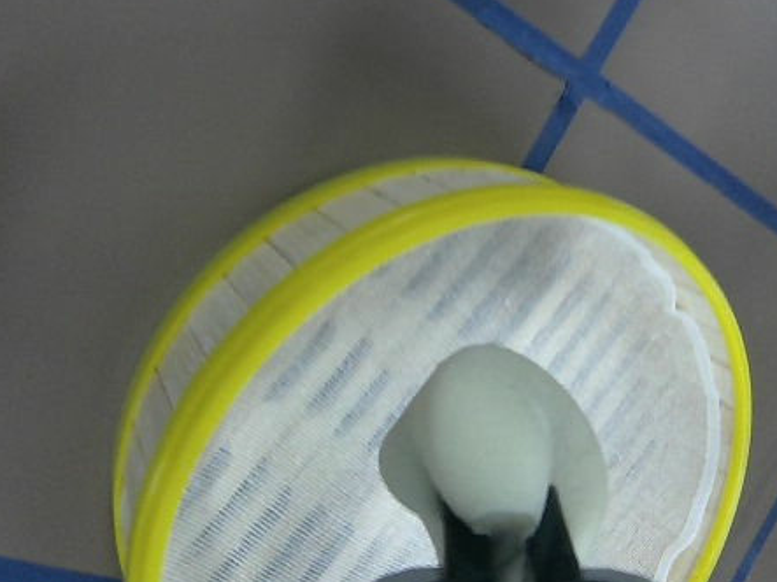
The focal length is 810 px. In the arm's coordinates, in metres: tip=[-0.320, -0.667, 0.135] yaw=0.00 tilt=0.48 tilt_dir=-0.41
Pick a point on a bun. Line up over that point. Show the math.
Bun: pixel (486, 432)
Spot straight below the gripper: (322, 338)
Error right in the image ≈ -0.001 m
Error up in the image ≈ 0.022 m (measured parallel to the ground, though from here the point appears below the landing spot)
Image right, in the arm's axes = (cos(yaw), sin(yaw)) = (cos(0.00), sin(0.00)) = (1.000, 0.000)
Image up, in the arm's axes = (-sin(yaw), cos(yaw)) = (0.000, 1.000)
Move = error right * image right + error up * image up = -0.001 * (1.000, 0.000) + 0.022 * (0.000, 1.000) = (-0.001, 0.022) m
Target = tip + move = (-0.320, -0.667) + (-0.001, 0.022) = (-0.321, -0.645) m
Length of the move = sqrt((-0.001)^2 + 0.022^2) = 0.022 m
Lined up already (within 0.02 m)? 0.022 >= 0.02, so no
